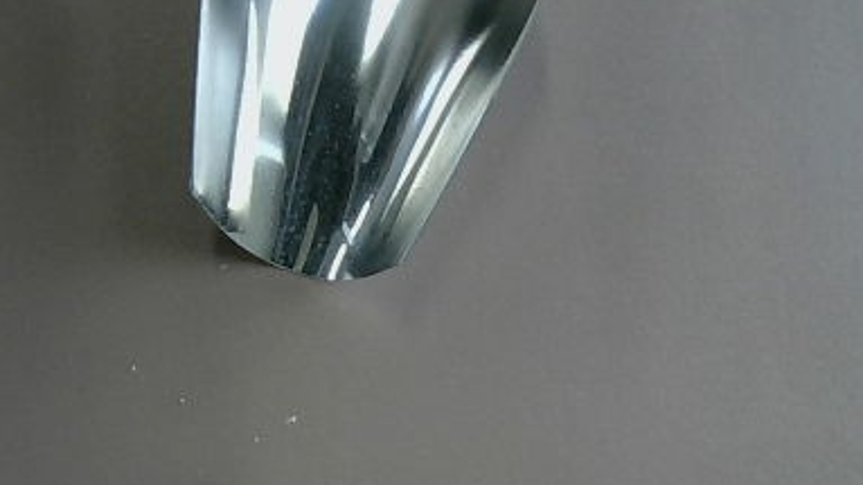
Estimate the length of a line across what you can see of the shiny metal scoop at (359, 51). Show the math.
Physical size ≈ 9.2 cm
Opposite edges: (196, 43), (511, 59)
Size in pixels = √((511 - 196)² + (59 - 43)²) = 315 px
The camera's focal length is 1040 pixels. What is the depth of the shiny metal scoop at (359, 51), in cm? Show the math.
Depth = focal length · physical size / size in pixels = 1040 · 9.2 / 315 = 30.4 cm
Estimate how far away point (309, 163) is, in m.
0.316
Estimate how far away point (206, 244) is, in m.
0.335
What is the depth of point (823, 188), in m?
0.337
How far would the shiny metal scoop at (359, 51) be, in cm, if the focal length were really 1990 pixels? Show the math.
Depth = focal length · physical size / size in pixels = 1990 · 9.2 / 315 = 58.1 cm
